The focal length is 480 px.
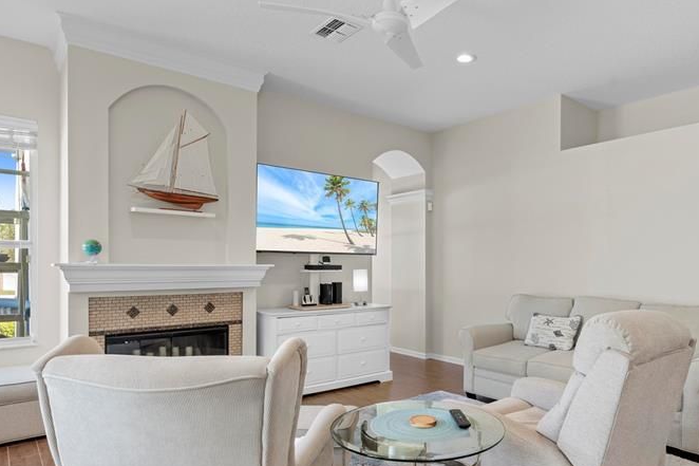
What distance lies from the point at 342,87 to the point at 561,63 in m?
2.06

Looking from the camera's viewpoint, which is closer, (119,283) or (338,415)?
(338,415)

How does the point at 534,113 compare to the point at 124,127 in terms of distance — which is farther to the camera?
the point at 534,113

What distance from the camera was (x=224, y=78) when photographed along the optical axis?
4.50 metres

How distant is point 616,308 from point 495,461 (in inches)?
107

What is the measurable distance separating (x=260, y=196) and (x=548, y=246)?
302 centimetres

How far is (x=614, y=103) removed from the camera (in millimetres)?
4963

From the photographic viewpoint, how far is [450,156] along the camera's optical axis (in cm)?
616

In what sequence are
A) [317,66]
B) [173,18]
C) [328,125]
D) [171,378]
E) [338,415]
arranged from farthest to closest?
[328,125], [317,66], [173,18], [338,415], [171,378]

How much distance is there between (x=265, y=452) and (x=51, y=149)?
392 centimetres

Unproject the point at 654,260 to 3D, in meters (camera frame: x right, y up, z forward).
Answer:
(2.77, -0.25, 3.99)

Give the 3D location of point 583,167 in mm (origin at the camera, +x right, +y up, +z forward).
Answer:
(2396, 667, 4651)

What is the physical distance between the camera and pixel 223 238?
4.50m

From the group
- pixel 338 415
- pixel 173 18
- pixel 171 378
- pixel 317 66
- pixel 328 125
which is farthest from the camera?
pixel 328 125

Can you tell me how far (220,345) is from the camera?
14.5ft

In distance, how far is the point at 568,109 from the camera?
4.92 m

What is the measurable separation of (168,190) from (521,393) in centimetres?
310

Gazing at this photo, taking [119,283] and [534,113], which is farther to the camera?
[534,113]

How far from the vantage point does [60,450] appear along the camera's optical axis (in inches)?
59.9

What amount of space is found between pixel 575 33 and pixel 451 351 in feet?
12.8

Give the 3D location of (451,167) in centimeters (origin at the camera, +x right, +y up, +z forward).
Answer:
(135, 83, 613)

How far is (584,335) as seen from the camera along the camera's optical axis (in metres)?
1.73

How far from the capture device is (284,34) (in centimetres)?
386
